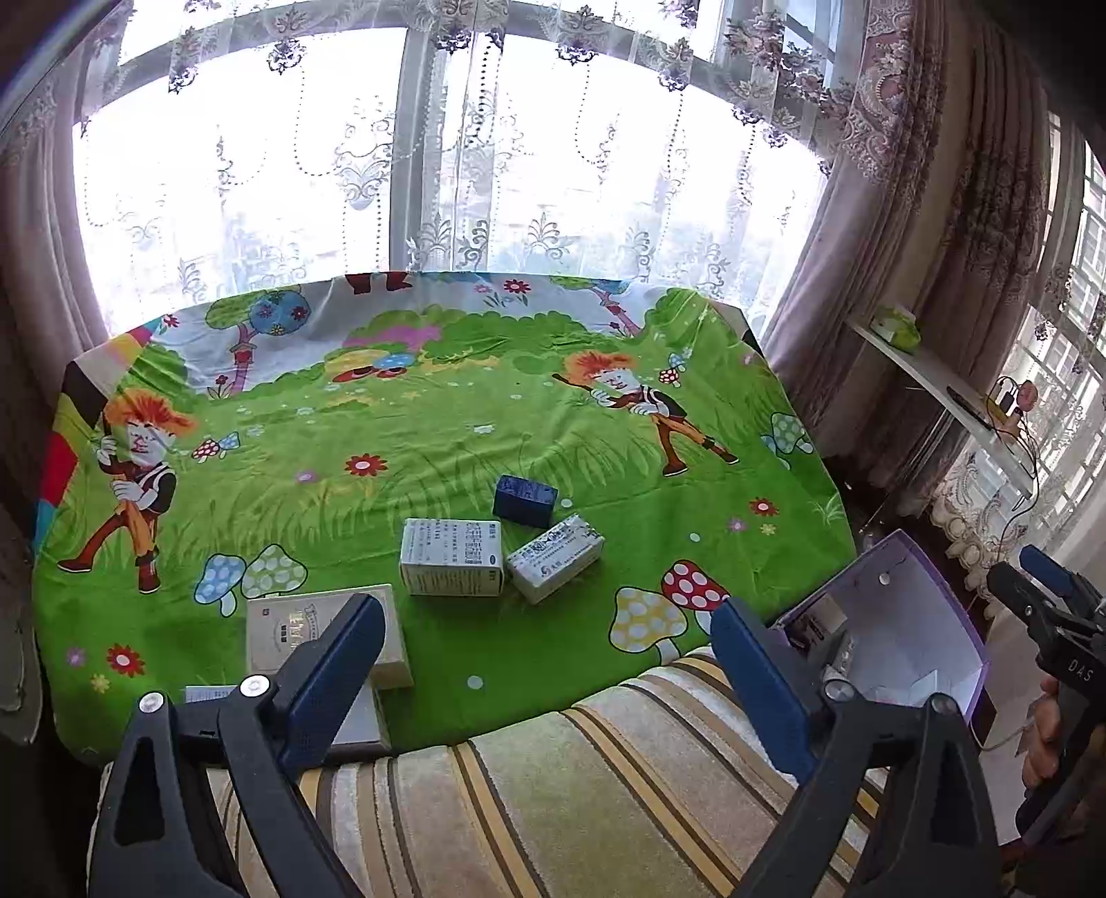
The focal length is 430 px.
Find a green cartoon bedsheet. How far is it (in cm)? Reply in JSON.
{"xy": [484, 429], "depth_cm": 44.0}
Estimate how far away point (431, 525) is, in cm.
29.2
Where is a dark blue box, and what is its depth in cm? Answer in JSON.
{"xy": [526, 498], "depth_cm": 34.0}
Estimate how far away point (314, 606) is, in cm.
21.7
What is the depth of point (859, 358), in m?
1.08
